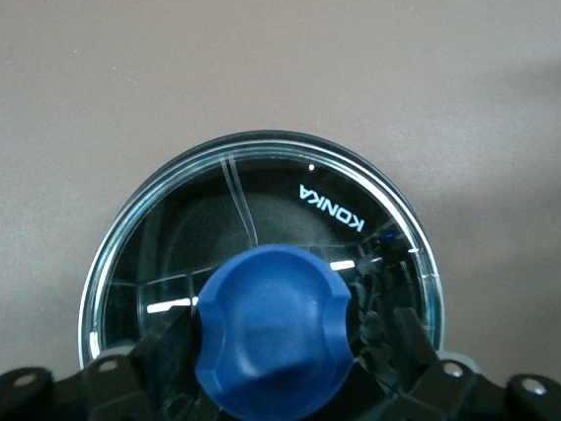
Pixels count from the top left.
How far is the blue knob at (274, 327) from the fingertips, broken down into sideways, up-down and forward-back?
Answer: 0.5 cm left / 1.4 cm up / 2.6 cm back.
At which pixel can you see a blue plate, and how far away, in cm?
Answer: No blue plate in this image.
